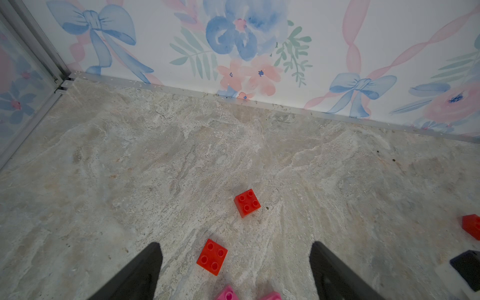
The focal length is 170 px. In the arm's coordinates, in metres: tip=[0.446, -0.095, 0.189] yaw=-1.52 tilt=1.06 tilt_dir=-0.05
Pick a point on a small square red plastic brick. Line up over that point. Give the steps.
Small square red plastic brick: pixel (214, 252)
Spot straight below the gripper: (217, 261)
Offset right in the picture ≈ -0.006 m
Offset up in the picture ≈ 0.009 m
Picture right, in the arm's axes = (cos(yaw), sin(yaw)) = (cos(-1.52), sin(-1.52)) = (0.051, -0.999)
Picture up, in the arm's axes = (-sin(yaw), cos(yaw)) = (0.999, 0.051)
Move = offset right * picture right + offset up * picture up = -0.006 * (0.051, -0.999) + 0.009 * (0.999, 0.051) = (0.009, 0.006) m
Target = tip + move = (0.446, -0.095) + (0.009, 0.006) = (0.455, -0.089) m
Length of the move = sqrt(0.009^2 + 0.006^2) = 0.011 m
Lined up already (within 0.02 m)? 0.011 < 0.02, so yes
